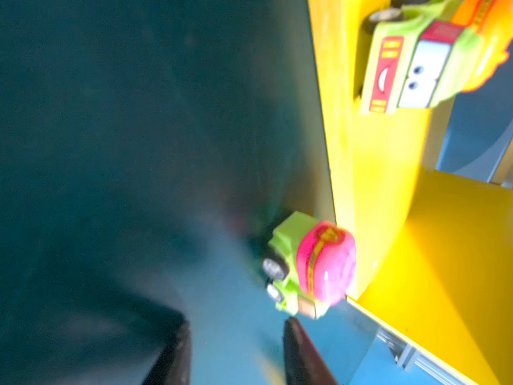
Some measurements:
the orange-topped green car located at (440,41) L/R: right
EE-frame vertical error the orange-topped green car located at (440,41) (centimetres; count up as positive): 9.1
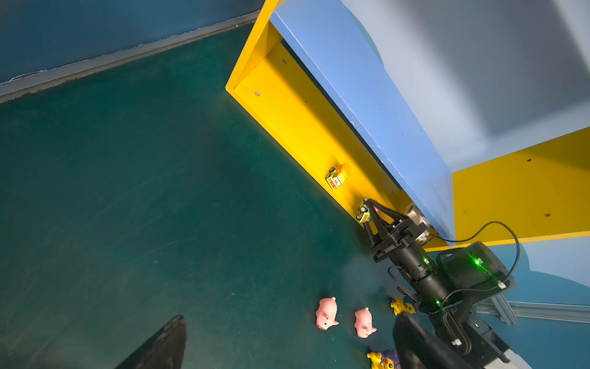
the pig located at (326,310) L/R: right
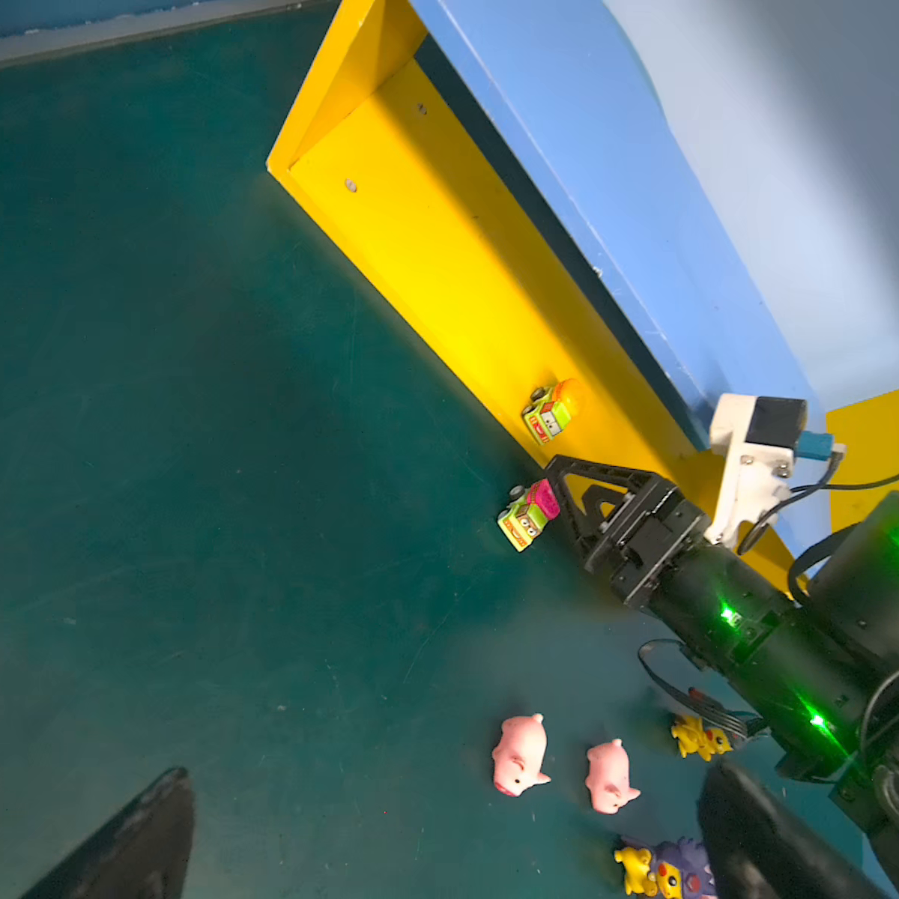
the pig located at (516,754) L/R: right
